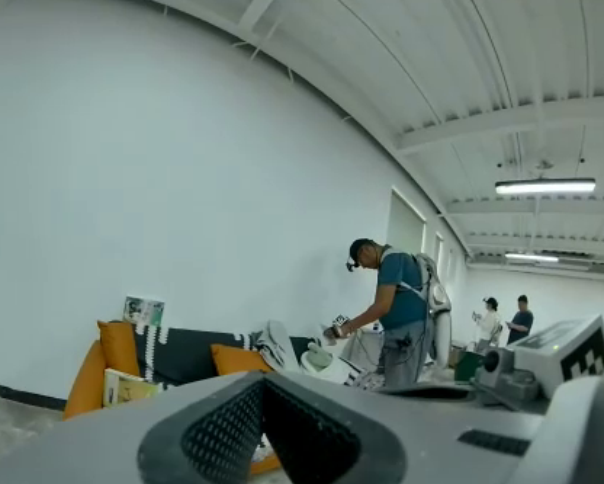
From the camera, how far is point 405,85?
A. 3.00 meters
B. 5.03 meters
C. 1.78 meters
C
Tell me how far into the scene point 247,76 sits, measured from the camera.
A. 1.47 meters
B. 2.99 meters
A
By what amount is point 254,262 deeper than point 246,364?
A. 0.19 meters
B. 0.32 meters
B
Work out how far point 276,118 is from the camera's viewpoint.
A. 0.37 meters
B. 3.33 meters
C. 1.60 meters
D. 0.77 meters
C
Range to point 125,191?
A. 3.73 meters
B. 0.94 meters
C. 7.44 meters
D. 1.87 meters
B
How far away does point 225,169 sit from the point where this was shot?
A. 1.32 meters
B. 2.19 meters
A
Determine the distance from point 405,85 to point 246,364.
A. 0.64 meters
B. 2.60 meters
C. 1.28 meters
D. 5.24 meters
B
